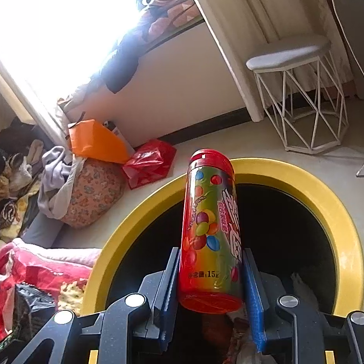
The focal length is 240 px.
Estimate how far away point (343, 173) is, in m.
0.793
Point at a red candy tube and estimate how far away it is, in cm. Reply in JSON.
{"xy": [211, 229], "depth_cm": 10.8}
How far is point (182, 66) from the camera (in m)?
1.171
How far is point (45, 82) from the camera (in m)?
1.405
